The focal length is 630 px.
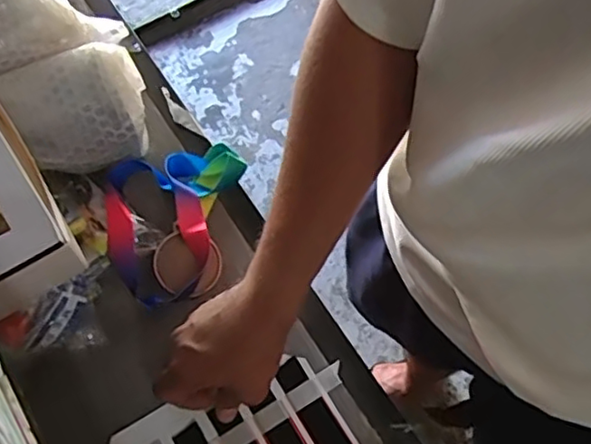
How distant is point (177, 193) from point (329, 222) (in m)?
0.21

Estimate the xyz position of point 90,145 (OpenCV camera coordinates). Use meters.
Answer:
(-0.185, -0.069, 0.570)

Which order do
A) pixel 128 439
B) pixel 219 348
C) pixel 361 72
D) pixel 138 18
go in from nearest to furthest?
pixel 361 72
pixel 219 348
pixel 128 439
pixel 138 18

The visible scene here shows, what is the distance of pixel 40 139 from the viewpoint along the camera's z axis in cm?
57.2

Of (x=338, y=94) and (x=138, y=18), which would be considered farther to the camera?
(x=138, y=18)

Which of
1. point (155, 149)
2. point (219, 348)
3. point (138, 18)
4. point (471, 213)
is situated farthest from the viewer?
point (138, 18)

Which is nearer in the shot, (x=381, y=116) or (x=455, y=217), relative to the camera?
(x=455, y=217)

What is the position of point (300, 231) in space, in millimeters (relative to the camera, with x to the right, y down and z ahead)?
(4, 7, 457)

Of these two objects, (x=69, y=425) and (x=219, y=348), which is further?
(x=69, y=425)

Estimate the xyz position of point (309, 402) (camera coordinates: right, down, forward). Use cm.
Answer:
(1.3, 16.2, 56.6)

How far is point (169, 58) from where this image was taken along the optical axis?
5.301 feet

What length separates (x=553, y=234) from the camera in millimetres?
319

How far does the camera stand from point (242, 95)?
1.59 meters

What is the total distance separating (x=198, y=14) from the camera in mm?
1658

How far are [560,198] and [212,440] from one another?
14.77 inches

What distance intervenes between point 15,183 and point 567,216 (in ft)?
1.22

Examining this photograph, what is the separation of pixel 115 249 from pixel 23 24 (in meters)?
0.21

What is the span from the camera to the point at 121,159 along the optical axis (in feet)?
2.07

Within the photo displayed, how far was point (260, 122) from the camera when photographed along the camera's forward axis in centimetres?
155.5

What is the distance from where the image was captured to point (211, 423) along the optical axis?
0.56 meters

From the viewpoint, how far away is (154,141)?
0.66 metres

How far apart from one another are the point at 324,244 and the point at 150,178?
253mm

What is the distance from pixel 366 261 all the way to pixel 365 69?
1.013 feet
